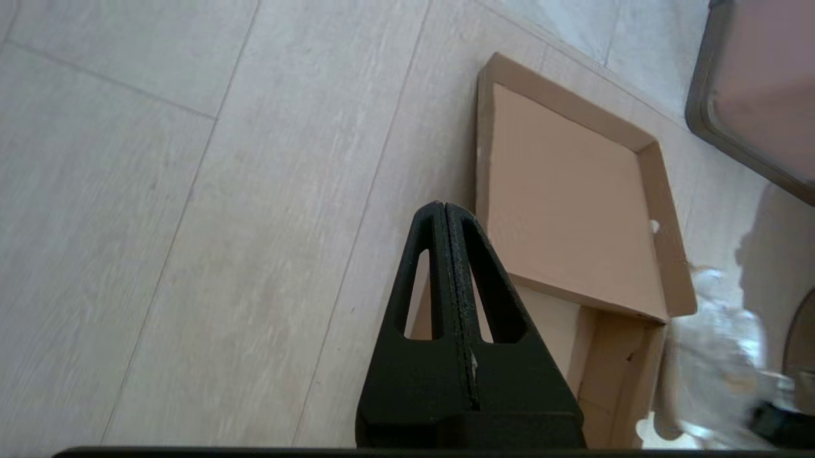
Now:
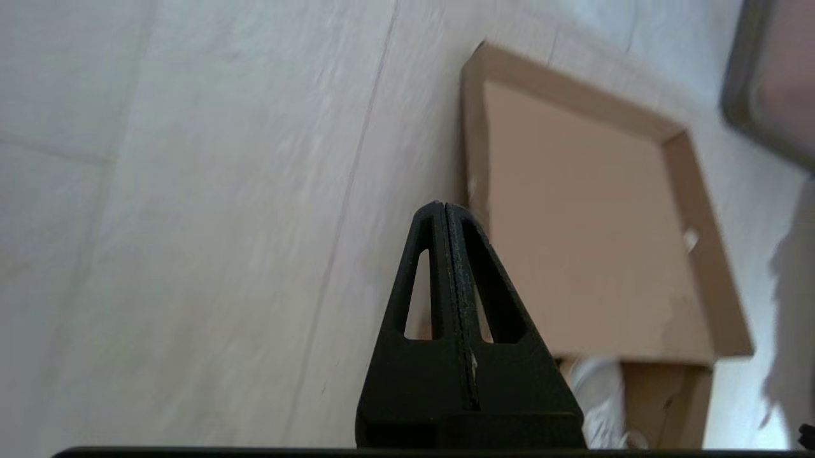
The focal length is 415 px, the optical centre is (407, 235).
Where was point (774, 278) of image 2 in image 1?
[740, 267]
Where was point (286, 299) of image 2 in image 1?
[331, 233]
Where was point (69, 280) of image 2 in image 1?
[181, 199]
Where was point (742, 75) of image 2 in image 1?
[702, 91]
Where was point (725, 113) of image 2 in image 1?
[688, 123]
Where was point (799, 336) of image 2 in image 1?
[763, 321]
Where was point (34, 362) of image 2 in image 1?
[153, 257]
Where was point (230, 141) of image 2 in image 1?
[299, 111]
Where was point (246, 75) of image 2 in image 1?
[313, 64]
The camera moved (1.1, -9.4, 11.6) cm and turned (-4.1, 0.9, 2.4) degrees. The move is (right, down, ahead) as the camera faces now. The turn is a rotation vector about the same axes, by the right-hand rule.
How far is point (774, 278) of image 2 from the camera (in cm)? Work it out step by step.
In image 1: (740, 267)
Lens distortion: small
Corrected for the turn = (740, 267) rotated by (4.1, -0.9, -2.4) degrees = (729, 223)
Disparity in y = 223 − 278 = -55 px
Pixels from centre = 223 − 235 = -12 px
Depth = (focal length × move down − pixels from centre × move ahead) / disparity = (415 × (-9.4) − (-12) × 11.6) / (-55) = (-3901 − (-139.2)) / (-55) = -3761.8 / (-55) = 68.4 cm
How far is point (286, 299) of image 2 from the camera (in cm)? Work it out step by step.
In image 1: (331, 233)
Lens distortion: small
Corrected for the turn = (331, 233) rotated by (4.1, -0.9, -2.4) degrees = (323, 207)
Disparity in y = 207 − 299 = -92 px
Pixels from centre = 207 − 235 = -28 px
Depth = (focal length × move down − pixels from centre × move ahead) / disparity = (415 × (-9.4) − (-28) × 11.6) / (-92) = (-3901 − (-324.8)) / (-92) = -3576.2 / (-92) = 38.9 cm
